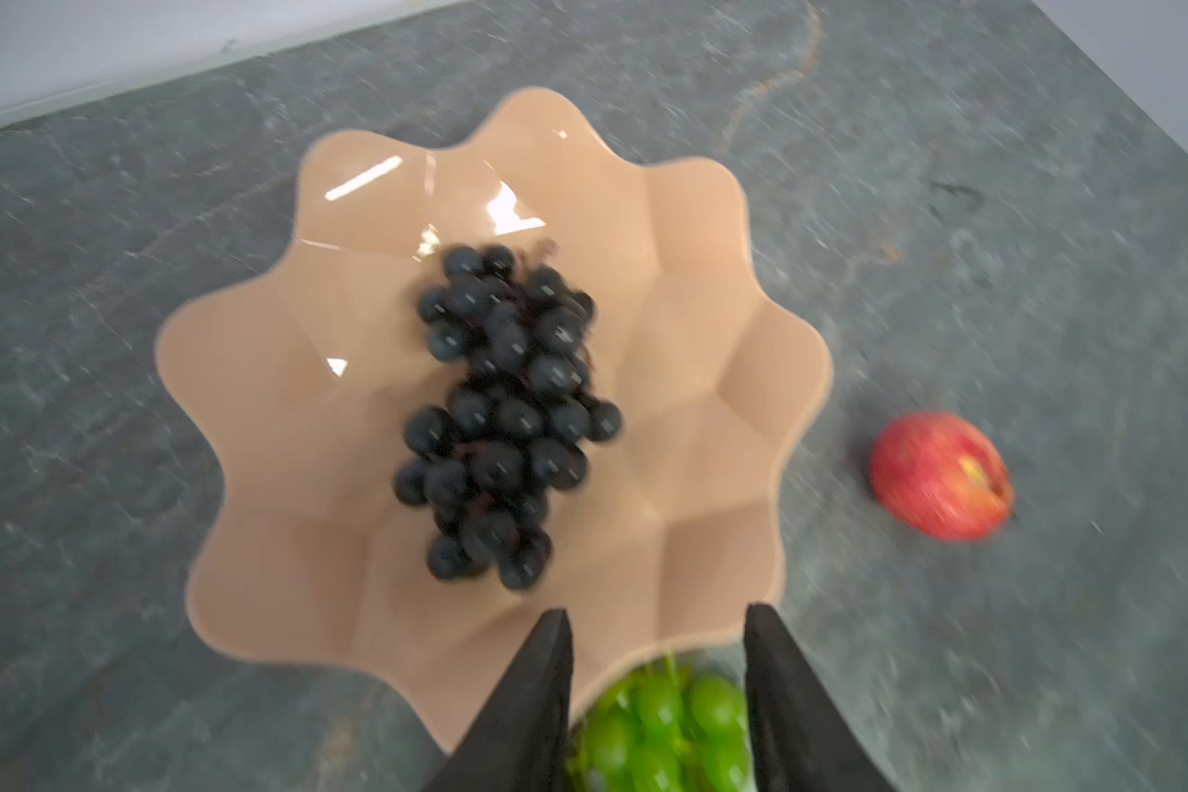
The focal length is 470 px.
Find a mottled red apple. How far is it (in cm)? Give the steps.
Pixel: (941, 483)
Opposite edges: (918, 529), (970, 425)
Span in the image = sqrt((970 - 918)^2 + (529 - 425)^2) = 116 px
Actual span ≈ 5.2 cm
Distance = focal length * actual span / span in the image = 470 * 5.2 / 116 = 21.1 cm
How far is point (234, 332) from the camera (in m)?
0.184
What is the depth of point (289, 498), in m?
0.181
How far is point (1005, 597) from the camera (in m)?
0.248
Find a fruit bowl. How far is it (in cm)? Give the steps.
Pixel: (298, 368)
Opposite edges: (224, 479), (824, 342)
Span in the image = sqrt((824 - 224)^2 + (479 - 342)^2) = 615 px
Actual span ≈ 24.1 cm
Distance = focal length * actual span / span in the image = 470 * 24.1 / 615 = 18.4 cm
